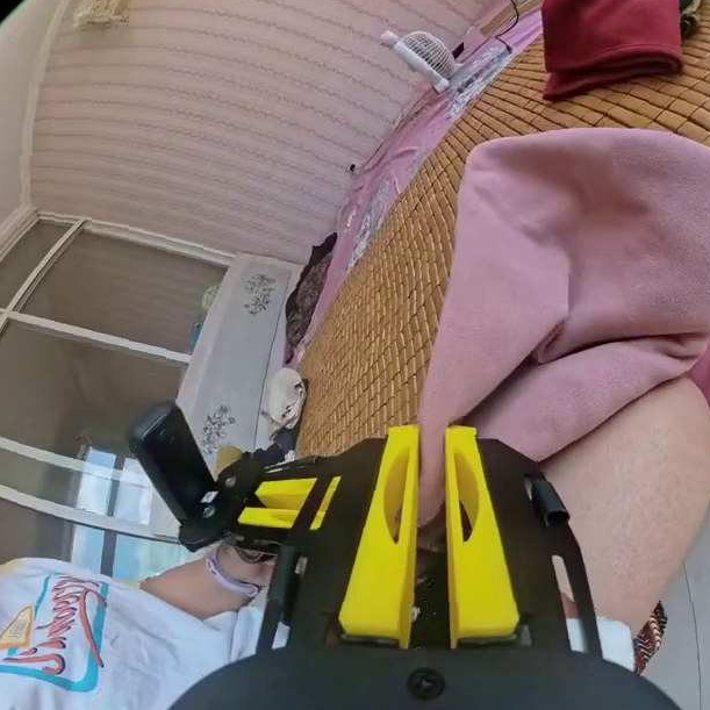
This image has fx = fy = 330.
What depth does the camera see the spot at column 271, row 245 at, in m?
2.190 m

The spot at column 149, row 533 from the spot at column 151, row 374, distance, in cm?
83.5 cm

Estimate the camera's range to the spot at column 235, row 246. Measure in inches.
86.2 in

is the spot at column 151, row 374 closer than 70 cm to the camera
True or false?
False

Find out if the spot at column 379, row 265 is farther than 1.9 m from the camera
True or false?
False

